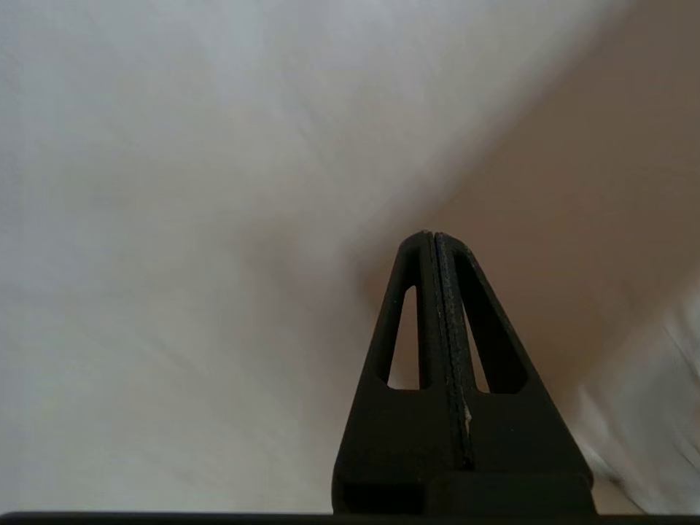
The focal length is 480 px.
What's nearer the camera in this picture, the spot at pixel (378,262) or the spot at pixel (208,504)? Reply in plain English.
Comparing the spot at pixel (378,262) and the spot at pixel (208,504), the smaller distance from the camera belongs to the spot at pixel (378,262).

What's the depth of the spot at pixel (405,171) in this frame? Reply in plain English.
In camera coordinates, the spot at pixel (405,171) has a depth of 7.8 in.

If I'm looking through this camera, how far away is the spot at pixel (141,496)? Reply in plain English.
From where the picture was taken, the spot at pixel (141,496) is about 9.2 in away.

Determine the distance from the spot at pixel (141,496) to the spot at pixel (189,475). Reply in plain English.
Straight-line distance, the spot at pixel (141,496) to the spot at pixel (189,475): 1.0 in.

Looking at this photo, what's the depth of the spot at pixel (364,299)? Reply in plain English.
The spot at pixel (364,299) appears at a camera distance of 8.3 in.

